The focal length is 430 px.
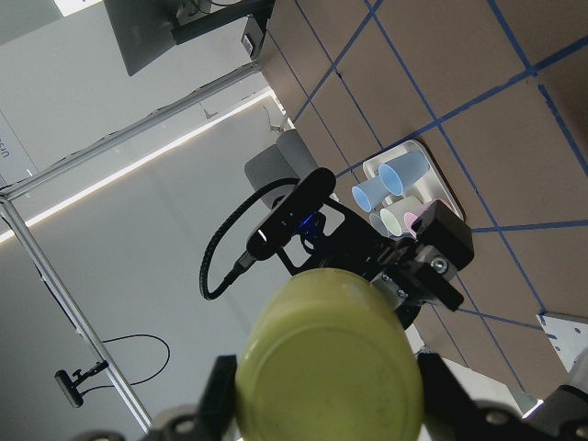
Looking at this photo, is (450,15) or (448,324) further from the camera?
(448,324)

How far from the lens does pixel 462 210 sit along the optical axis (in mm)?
893

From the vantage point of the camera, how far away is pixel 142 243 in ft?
8.092

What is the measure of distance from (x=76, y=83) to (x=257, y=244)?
2506 mm

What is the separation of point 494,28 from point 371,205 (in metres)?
0.543

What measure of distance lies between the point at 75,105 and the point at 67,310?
1452mm

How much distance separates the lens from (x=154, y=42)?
1.203m

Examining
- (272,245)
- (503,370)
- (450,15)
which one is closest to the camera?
(272,245)

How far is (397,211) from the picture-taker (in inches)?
39.56

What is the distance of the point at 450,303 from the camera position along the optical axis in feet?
0.684

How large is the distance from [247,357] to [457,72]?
2.247 ft

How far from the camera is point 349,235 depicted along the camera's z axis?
30.7 cm

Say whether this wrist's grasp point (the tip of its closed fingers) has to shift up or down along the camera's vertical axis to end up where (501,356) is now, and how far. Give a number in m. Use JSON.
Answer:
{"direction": "down", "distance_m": 0.293}

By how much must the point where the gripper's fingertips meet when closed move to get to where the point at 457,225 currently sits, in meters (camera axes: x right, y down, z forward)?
(0.082, -0.055, 0.088)

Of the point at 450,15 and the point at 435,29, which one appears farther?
the point at 435,29

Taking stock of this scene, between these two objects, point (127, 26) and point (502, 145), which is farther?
point (127, 26)

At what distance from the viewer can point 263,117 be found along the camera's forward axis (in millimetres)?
2638

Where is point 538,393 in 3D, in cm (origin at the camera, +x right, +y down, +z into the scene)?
(59.0, 42.1, 103.3)

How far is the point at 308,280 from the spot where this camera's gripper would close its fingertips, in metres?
0.035

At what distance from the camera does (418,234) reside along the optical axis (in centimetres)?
23.7

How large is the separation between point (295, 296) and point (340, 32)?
0.894m

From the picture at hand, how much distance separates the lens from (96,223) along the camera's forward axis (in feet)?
7.905

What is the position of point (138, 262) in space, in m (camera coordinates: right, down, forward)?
(-0.907, 0.240, 2.460)

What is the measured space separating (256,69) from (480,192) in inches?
37.53

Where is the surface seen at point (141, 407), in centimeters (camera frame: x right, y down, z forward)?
(-53.1, 64.1, 146.2)

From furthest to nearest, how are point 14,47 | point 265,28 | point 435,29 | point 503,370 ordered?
point 14,47 → point 265,28 → point 503,370 → point 435,29

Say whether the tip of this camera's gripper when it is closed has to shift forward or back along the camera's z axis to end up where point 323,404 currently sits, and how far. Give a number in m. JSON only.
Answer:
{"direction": "back", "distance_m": 0.027}
